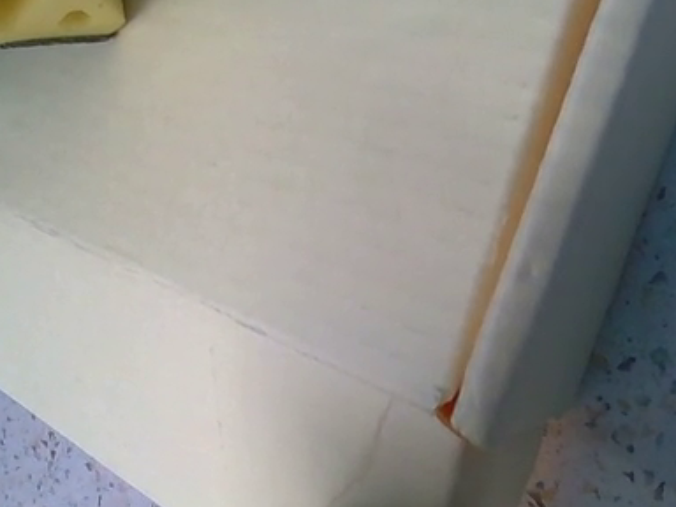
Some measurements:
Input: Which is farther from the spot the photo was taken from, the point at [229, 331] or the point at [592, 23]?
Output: Comparing the point at [592, 23] and the point at [229, 331], the more distant object is the point at [229, 331].
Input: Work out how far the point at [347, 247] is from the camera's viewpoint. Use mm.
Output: Seen from the camera, the point at [347, 247] lies at a depth of 87 mm.
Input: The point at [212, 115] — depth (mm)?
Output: From the viewpoint of this photo, the point at [212, 115] is 102 mm away.
